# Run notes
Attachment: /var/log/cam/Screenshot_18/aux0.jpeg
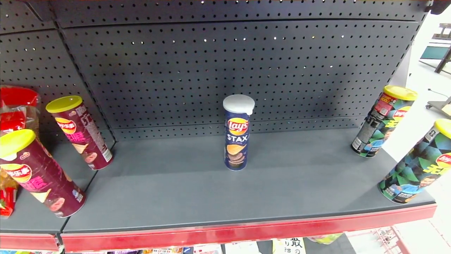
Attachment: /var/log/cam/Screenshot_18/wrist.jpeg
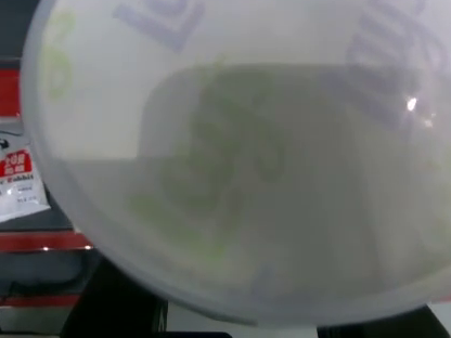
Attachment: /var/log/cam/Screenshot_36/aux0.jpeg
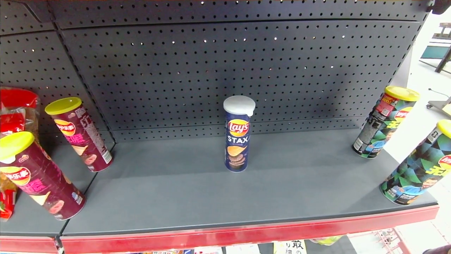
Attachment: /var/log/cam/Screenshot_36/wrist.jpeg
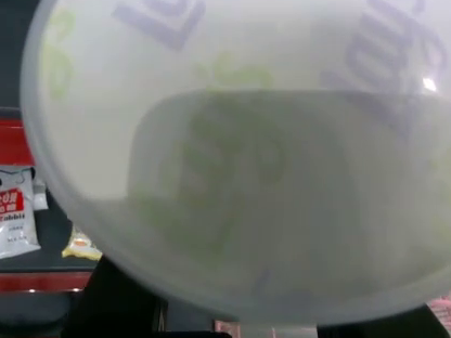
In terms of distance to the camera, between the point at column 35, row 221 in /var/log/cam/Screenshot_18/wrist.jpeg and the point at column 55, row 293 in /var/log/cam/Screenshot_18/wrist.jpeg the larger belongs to the point at column 55, row 293 in /var/log/cam/Screenshot_18/wrist.jpeg.
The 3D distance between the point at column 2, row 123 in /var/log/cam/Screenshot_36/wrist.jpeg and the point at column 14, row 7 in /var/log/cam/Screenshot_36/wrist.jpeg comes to 153 mm.
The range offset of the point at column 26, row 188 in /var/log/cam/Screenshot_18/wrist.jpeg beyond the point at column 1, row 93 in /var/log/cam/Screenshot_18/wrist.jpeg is 349 mm.
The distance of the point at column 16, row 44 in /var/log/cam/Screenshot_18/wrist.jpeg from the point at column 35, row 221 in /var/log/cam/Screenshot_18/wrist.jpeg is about 438 mm.
